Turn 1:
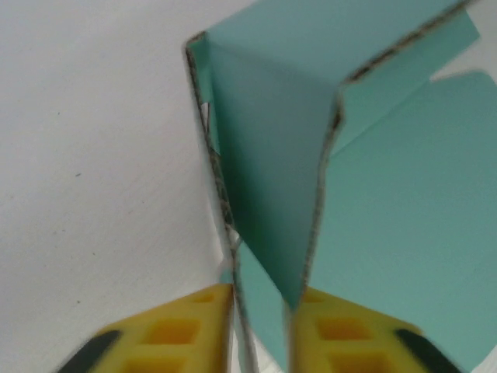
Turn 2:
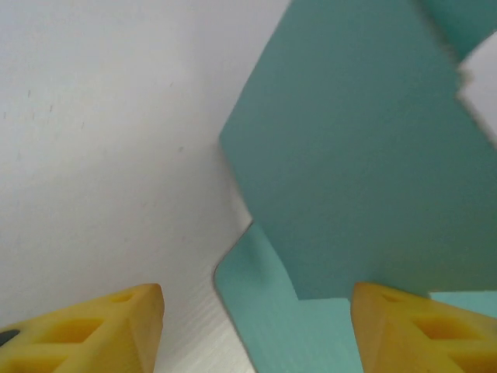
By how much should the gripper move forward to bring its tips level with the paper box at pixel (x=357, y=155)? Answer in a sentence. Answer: The along-axis distance from the fingertips to the paper box at pixel (x=357, y=155) works out to 0.008 meters.
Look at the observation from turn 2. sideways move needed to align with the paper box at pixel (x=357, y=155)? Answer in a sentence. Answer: The horizontal offset in the image from the tool tip to the paper box at pixel (x=357, y=155) is 0.027 meters to the right.
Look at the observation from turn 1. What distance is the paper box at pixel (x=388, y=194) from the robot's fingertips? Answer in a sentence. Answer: From the end effector fingertips to the paper box at pixel (x=388, y=194) it is 0.105 meters.
